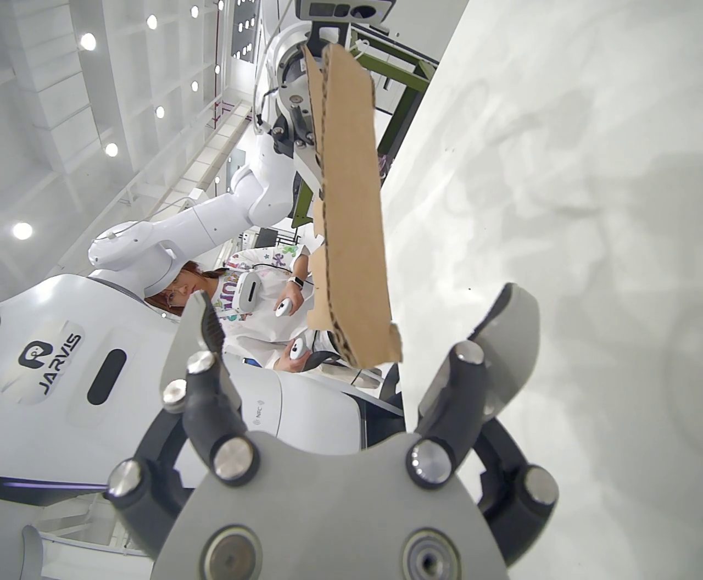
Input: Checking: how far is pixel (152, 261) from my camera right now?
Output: It's 18.7 in away.
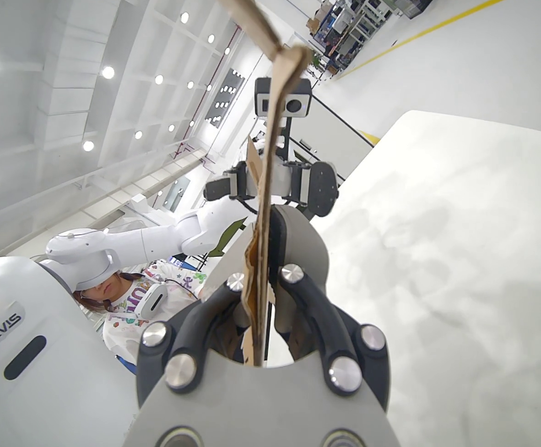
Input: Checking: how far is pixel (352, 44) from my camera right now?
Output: It's 147.6 in away.
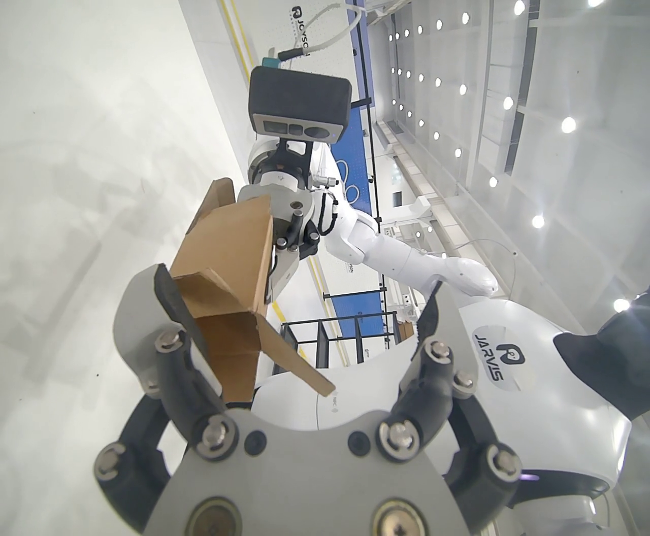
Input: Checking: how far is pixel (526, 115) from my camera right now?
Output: It's 135.5 in away.
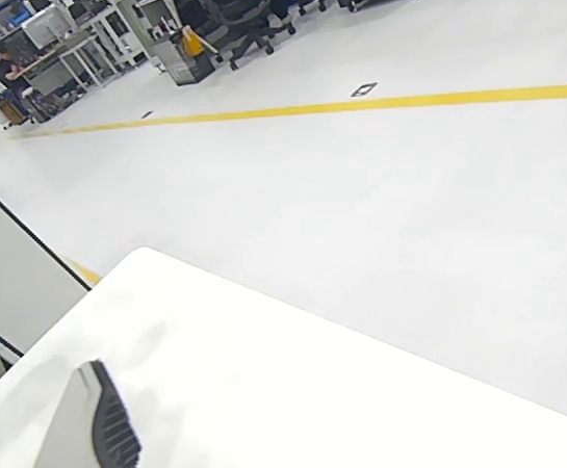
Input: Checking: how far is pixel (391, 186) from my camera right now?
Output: It's 70.3 in away.
